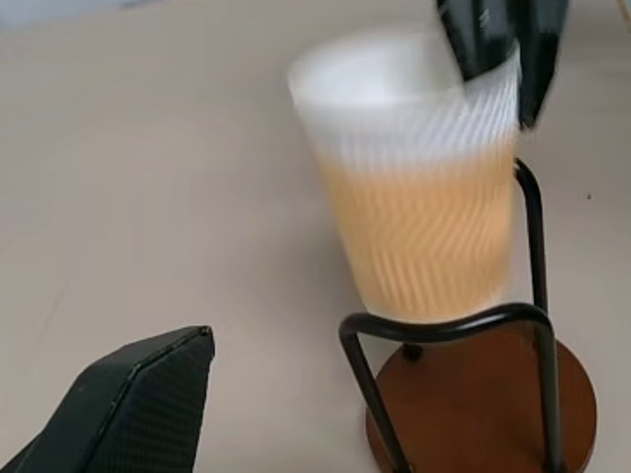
(1) Find the depth of the spot at pixel (342, 155). Measure in cm.
Solution: Approximately 20.5cm.
(2) Depth estimate for the spot at pixel (181, 356), please. Measure in cm.
Solution: Around 9.1cm.
(3) What's the distance from my viewpoint to the spot at pixel (143, 435)? Measure in cm.
Solution: Approximately 7.6cm.
(4) Estimate the depth separation of the spot at pixel (477, 165) relative to the spot at pixel (49, 446). Measure in cm.
Solution: Close to 13.2cm.
(5) How much distance lies between the spot at pixel (342, 155) and the spot at pixel (49, 446), point to point? Measure in cm.
Solution: roughly 14.8cm
(6) Please report the distance between the lens and the spot at pixel (123, 447). Measure in cm.
Solution: Maybe 7.2cm.
